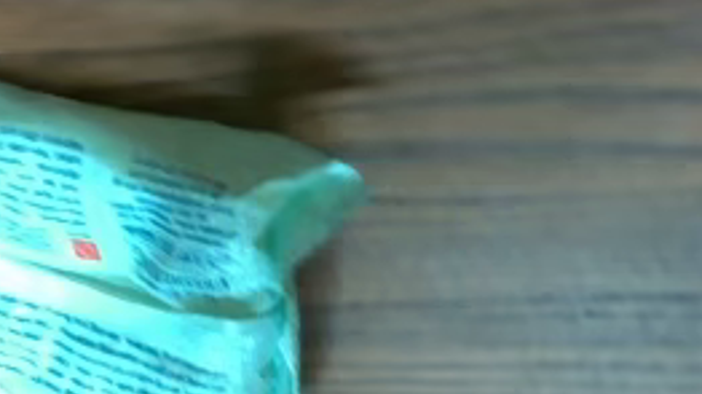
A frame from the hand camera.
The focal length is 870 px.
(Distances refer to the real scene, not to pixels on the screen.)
From point 108,12 to point 38,121 it is 24 mm.
Looking through the camera, point 4,194 is about 153 mm away.
The distance between the lens and point 105,52 is 163 mm.
The distance between the lens and point 36,272 is 162 mm.
Measured from the camera, point 314,81 is 156 mm away.
Point 14,341 sits 168 mm from the camera.
